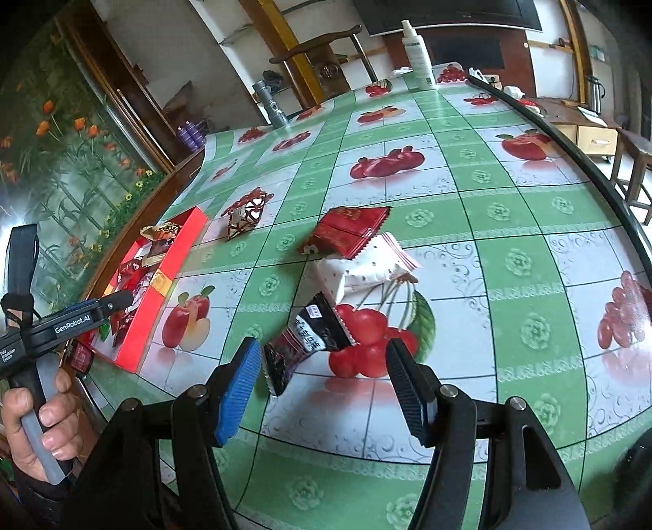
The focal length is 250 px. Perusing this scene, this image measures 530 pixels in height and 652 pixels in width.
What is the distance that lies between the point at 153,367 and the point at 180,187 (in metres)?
1.47

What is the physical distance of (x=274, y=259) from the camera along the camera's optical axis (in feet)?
0.76

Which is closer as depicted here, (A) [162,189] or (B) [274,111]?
(B) [274,111]

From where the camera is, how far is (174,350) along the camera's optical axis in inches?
8.48

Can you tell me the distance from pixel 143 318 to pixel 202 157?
1.50 m

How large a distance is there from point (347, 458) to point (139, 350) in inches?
10.51

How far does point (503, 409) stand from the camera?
6.1 centimetres

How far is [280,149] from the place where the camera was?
446 millimetres

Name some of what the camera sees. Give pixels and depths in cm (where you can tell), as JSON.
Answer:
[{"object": "grey flashlight", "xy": [271, 103], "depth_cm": 55.0}, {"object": "small red-and-white patterned candy box", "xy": [246, 216], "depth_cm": 26.7}, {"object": "black packet", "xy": [305, 346], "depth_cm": 13.4}, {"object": "white spray bottle", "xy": [418, 53]}, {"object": "white pouch", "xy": [366, 269], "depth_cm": 15.2}, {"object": "fruit-print tablecloth", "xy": [468, 228], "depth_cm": 16.1}]

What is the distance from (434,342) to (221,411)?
0.11 meters

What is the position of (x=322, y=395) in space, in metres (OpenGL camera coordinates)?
(0.000, -0.070, -0.136)

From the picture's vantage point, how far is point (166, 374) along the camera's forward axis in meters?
0.20

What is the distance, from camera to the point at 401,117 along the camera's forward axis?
33.7 centimetres

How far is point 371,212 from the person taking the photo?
0.18m

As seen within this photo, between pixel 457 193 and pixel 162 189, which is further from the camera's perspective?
pixel 162 189

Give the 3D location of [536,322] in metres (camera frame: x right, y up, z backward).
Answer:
(0.121, -0.026, -0.103)

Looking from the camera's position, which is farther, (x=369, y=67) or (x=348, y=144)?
(x=369, y=67)

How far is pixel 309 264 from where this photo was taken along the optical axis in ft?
0.68
